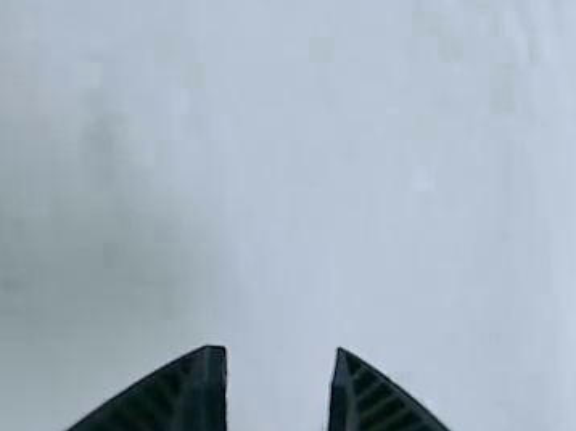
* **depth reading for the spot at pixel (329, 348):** 0.169 m
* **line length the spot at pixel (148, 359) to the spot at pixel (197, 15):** 0.081 m
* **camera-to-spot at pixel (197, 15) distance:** 0.169 m
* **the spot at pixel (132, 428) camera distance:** 0.108 m
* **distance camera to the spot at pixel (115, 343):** 0.170 m
